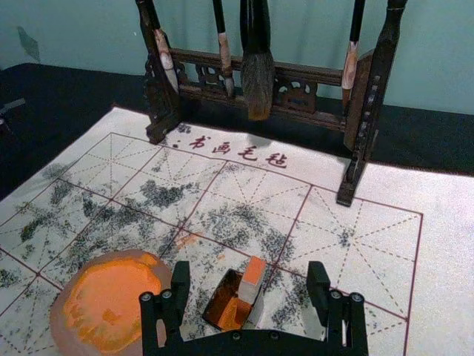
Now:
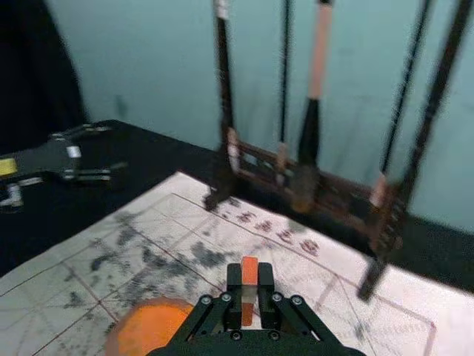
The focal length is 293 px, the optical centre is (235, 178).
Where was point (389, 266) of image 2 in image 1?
[369, 164]
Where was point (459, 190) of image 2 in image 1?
[437, 63]
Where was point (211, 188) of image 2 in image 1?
[152, 117]
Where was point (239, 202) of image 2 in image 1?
[190, 127]
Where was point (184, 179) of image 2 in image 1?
[121, 113]
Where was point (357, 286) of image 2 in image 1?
[336, 192]
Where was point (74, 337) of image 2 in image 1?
[13, 321]
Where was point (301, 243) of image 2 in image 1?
[268, 158]
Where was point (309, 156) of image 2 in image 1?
[257, 40]
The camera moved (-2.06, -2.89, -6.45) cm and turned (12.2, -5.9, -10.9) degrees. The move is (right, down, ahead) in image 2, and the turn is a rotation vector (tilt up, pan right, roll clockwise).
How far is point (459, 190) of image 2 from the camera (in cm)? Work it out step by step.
Match in image 1: (437, 63)
Lens distortion: small
Corrected for the turn = (437, 63) rotated by (-12.2, 5.9, 10.9) degrees = (487, 167)
Parallax in x = 487 - 459 = 28 px
Pixels from centre = 487 - 235 = 252 px
Depth = (focal length * move right - pixels from centre * move ahead) / parallax = (293 * (-2.06) - 252 * (-6.45)) / 28 = (-603.58 - (-1625.4)) / 28 = 1021.82 / 28 = 36.5 cm
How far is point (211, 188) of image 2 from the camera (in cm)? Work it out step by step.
Match in image 1: (152, 117)
Lens distortion: small
Corrected for the turn = (152, 117) rotated by (-12.2, 5.9, 10.9) degrees = (192, 170)
Parallax in x = 192 - 211 = -19 px
Pixels from centre = 192 - 235 = -43 px
Depth = (focal length * move right - pixels from centre * move ahead) / parallax = (293 * (-2.06) - (-43) * (-6.45)) / (-19) = (-603.58 - 277.35) / (-19) = -880.93 / (-19) = 46.4 cm
